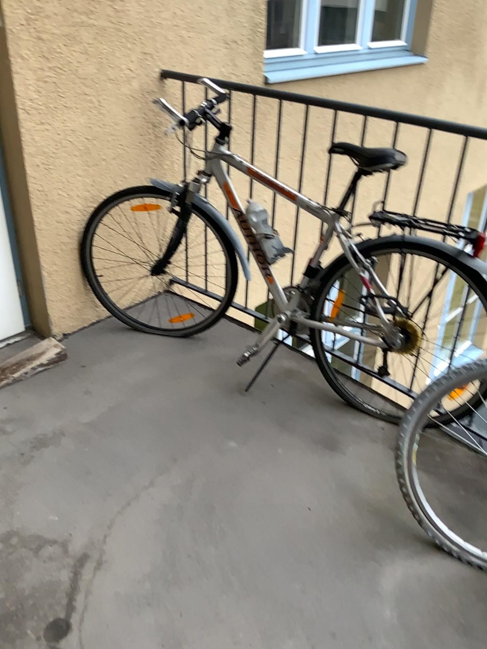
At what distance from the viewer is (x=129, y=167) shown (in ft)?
8.82

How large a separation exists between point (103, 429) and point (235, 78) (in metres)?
1.84

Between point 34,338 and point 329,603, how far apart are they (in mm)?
1717

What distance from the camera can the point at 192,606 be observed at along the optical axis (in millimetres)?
1526

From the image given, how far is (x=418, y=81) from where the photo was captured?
14.4 ft

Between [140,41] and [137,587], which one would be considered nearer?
[137,587]

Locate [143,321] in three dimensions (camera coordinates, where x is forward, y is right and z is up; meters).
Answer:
(2.75, -0.45, 0.01)

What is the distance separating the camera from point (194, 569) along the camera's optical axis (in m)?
1.63

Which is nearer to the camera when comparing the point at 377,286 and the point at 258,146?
the point at 377,286

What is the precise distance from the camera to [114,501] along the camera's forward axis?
1828 millimetres

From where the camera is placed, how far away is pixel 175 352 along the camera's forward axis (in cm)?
257

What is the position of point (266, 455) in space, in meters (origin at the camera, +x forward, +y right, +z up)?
(2.02, 0.08, -0.44)

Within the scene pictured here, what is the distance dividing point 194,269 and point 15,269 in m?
0.93

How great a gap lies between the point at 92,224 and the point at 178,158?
605 mm

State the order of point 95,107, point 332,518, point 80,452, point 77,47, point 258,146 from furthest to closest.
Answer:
point 258,146
point 95,107
point 77,47
point 80,452
point 332,518

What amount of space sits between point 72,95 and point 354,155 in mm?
1122

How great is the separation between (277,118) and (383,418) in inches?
46.8

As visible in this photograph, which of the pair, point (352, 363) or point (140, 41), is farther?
point (140, 41)

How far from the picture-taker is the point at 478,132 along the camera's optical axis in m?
1.82

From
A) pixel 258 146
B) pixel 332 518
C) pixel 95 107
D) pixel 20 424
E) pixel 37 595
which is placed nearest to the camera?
pixel 37 595

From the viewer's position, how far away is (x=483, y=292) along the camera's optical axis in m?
1.90

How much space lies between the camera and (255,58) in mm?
3049

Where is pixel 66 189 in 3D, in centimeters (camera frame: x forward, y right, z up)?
(247, -72, 54)
